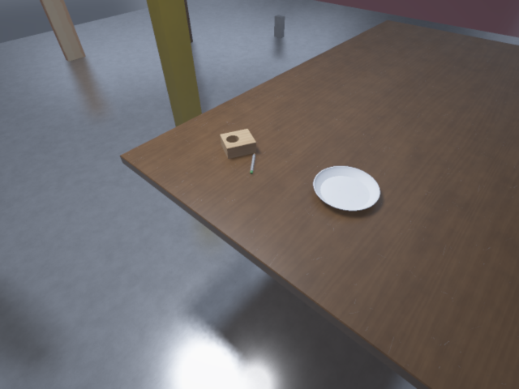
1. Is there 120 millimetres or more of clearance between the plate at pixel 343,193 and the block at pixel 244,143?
Yes.
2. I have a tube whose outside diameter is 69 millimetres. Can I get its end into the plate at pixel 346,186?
Yes.
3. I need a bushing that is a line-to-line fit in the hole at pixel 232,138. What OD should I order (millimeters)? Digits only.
37
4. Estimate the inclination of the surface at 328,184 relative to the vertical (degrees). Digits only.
89
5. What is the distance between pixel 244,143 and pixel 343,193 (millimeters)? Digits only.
295
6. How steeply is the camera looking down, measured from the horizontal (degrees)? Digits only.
44
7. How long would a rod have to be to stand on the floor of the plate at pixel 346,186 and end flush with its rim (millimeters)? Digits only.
17
